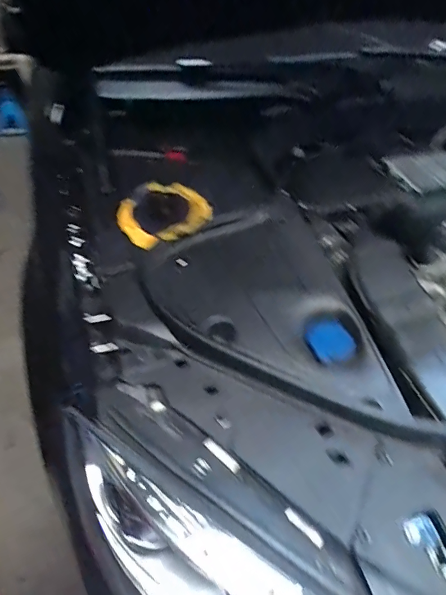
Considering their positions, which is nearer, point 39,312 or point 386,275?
point 386,275

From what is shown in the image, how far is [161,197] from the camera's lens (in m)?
0.83

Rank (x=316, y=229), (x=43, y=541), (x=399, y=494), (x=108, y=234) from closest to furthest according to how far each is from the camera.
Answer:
1. (x=399, y=494)
2. (x=108, y=234)
3. (x=316, y=229)
4. (x=43, y=541)

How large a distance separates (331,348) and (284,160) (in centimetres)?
57.7

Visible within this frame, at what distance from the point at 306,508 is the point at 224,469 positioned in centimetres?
11.4

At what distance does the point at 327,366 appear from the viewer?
0.66 m

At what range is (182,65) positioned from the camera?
49.05 inches

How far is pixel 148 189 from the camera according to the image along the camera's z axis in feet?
2.72

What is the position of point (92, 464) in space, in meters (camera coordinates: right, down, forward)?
(-0.186, 0.237, 0.584)

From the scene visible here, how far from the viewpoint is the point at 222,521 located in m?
0.49

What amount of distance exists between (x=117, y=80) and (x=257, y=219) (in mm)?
682

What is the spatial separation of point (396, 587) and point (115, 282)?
0.58 meters

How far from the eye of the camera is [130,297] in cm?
72.5

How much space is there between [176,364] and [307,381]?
0.666 feet

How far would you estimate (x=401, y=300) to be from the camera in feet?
2.53

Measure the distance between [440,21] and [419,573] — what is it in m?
1.60

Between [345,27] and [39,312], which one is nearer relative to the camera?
[39,312]

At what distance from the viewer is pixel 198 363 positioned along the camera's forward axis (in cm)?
64.6

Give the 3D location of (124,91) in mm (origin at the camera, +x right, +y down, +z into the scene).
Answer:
(-285, -587, 1233)

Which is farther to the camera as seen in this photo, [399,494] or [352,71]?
[352,71]

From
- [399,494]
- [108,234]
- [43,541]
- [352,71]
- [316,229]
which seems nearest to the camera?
[399,494]

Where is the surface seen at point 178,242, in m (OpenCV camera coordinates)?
(-0.081, -0.099, 0.765)

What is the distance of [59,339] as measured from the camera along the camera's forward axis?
898mm
